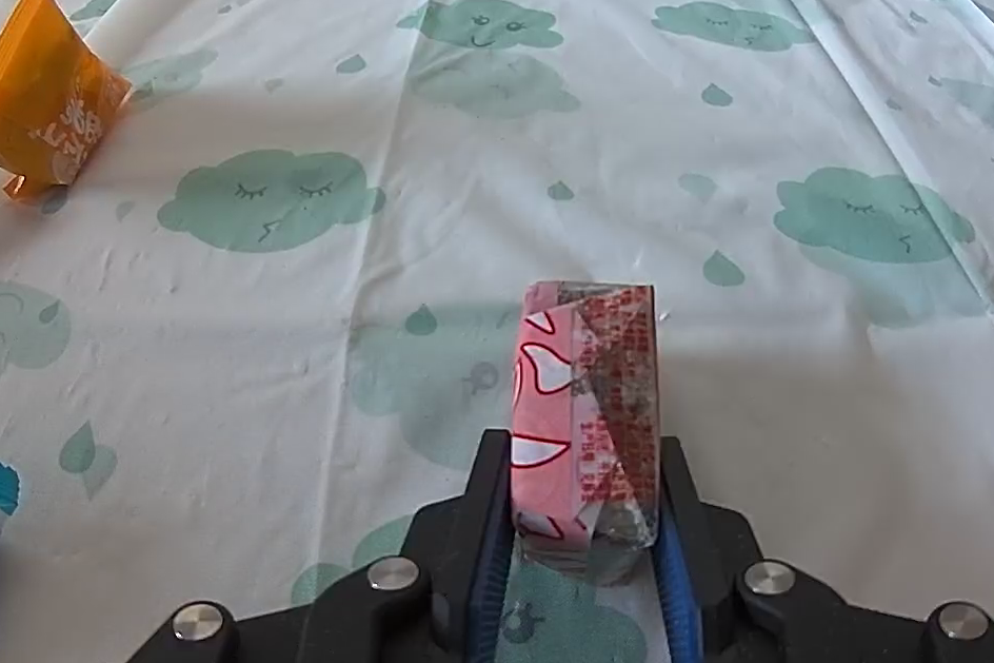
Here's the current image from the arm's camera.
Question: Numbering them 1 and 2 from the right in this photo, which gets number 1, the pink rectangular snack block seen at (583,411) or the orange packet seen at (39,106)?
Answer: the pink rectangular snack block

Question: If the arm picks up objects in order from the left of the image to the right, which does it grab first, the orange packet seen at (39,106) or the pink rectangular snack block seen at (583,411)?
Answer: the orange packet

Question: If a waterline drawn on the image rose steadily from its bottom edge, which of the pink rectangular snack block seen at (583,411) or the orange packet seen at (39,106) would it reach last?
Answer: the orange packet

Question: Sorting objects by depth in ascending order, with depth measured from the camera, which comes last, the orange packet seen at (39,106) or the pink rectangular snack block seen at (583,411)?
Answer: the orange packet

